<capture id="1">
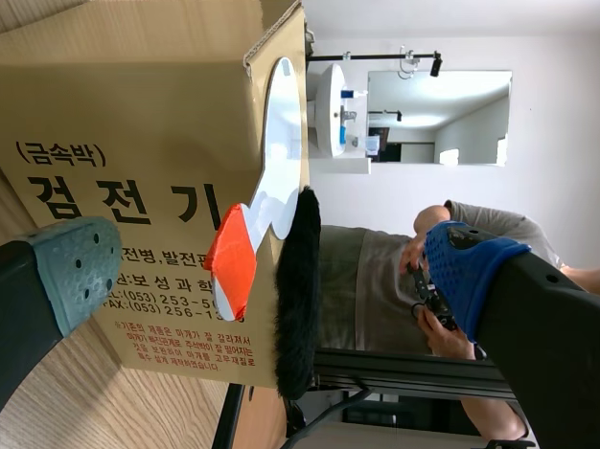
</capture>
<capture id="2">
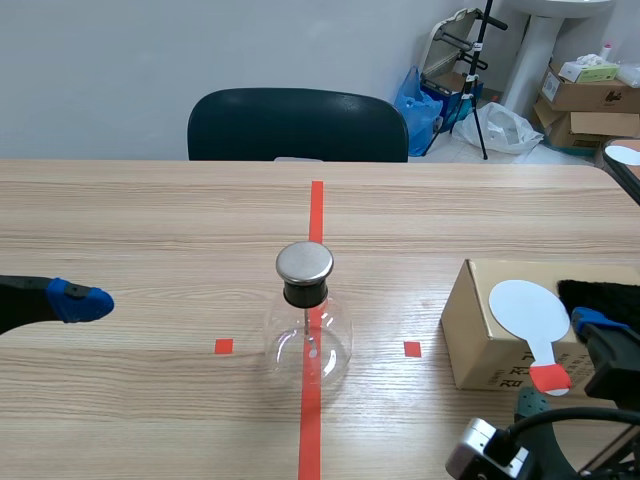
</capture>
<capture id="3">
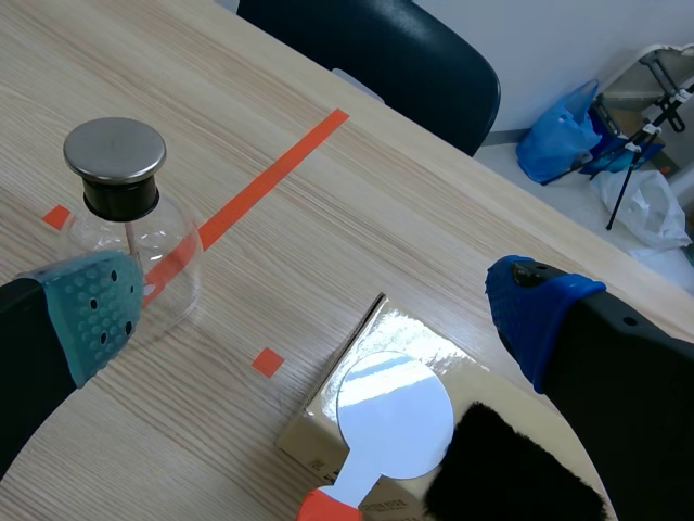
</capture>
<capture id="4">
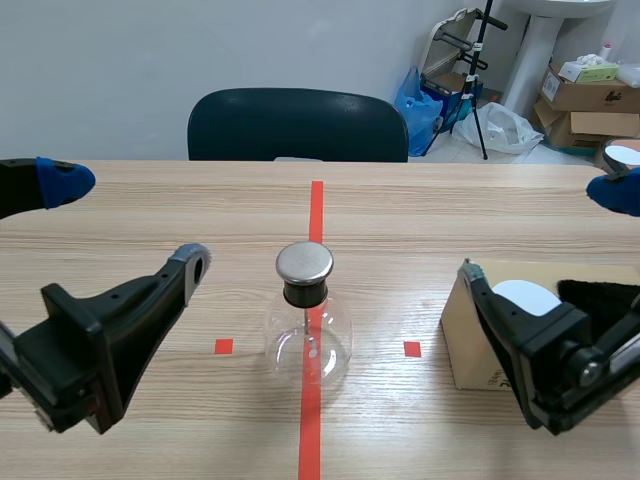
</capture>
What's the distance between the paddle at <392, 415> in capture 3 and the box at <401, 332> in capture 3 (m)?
about 0.05 m
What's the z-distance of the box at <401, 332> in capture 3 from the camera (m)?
about 0.27 m
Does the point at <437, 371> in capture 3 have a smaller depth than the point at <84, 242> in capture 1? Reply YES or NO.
NO
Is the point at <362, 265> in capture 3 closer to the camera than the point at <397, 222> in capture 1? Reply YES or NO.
YES
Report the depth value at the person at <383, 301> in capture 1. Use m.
about 1.01 m
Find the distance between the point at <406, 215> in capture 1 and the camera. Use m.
about 2.43 m
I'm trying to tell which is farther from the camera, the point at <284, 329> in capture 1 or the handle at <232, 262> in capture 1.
the point at <284, 329> in capture 1
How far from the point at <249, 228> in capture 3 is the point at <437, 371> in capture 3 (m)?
about 0.23 m
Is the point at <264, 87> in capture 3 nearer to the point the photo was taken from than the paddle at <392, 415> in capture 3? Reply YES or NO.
NO
